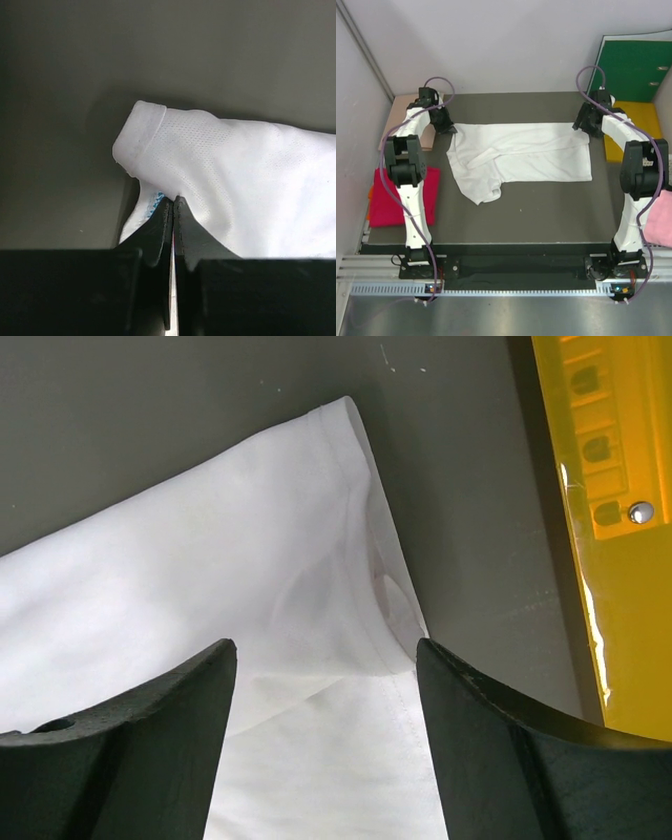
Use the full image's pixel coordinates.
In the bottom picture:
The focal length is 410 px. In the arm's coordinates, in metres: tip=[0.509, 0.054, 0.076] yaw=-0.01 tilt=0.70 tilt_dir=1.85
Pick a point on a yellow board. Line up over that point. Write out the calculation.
Yellow board: pixel (620, 546)
Spot straight below the gripper: (351, 613)
Gap right in the picture ≈ 0.106 m
Gap up in the picture ≈ 0.037 m
Picture right, in the arm's axes = (cos(yaw), sin(yaw)) = (cos(-0.01), sin(-0.01)) = (1.000, -0.010)
Picture up, in the arm's axes = (-sin(yaw), cos(yaw)) = (0.010, 1.000)
Move = gap right · picture right + gap up · picture up = 0.106 · (1.000, -0.010) + 0.037 · (0.010, 1.000) = (0.106, 0.036) m
Target = tip + move = (0.509, 0.054) + (0.106, 0.036) = (0.615, 0.090) m
Length of the move = √(0.106² + 0.036²) = 0.112 m
Lined up already (within 0.02 m)? 0.112 ≥ 0.02, so no
